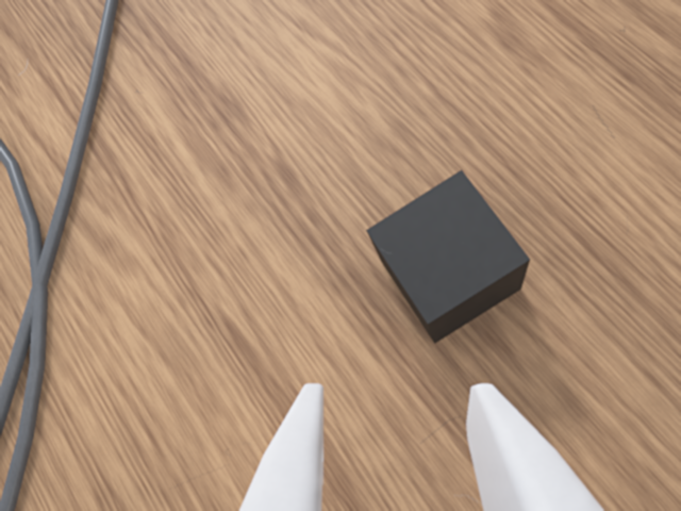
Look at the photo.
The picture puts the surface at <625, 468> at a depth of 0.158 m.
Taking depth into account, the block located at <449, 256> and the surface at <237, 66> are 0.117 m apart.
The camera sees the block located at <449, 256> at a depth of 0.154 m.
